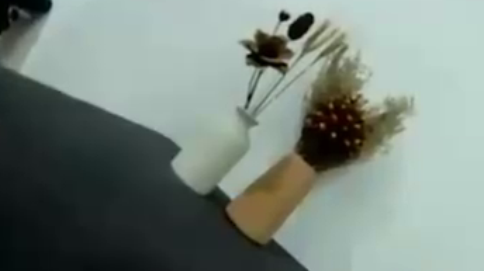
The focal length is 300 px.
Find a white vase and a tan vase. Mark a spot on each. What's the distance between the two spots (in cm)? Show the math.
White vase: at (204, 159), depth ≈ 41.3 cm
Tan vase: at (277, 193), depth ≈ 43.1 cm
Difference across the image ≈ 11.5 cm
Depth difference = 43.1 − 41.3 = 1.8 cm
Straight-line distance = √(difference across the image² + depth difference²) = √(11.5² + 1.8²) = 11.6 cm
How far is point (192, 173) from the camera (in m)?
0.411
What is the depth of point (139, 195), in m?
0.248
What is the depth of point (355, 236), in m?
0.569
